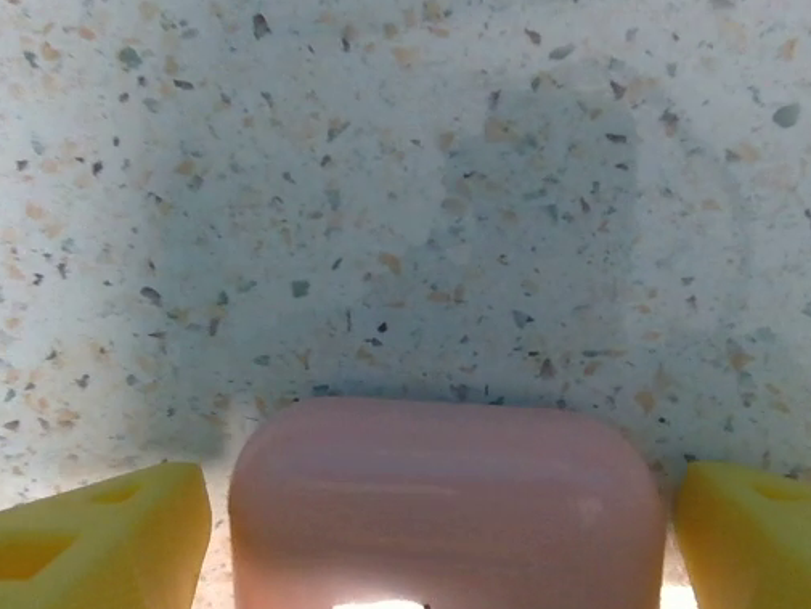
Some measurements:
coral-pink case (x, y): <447, 495>
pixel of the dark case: No dark case visible
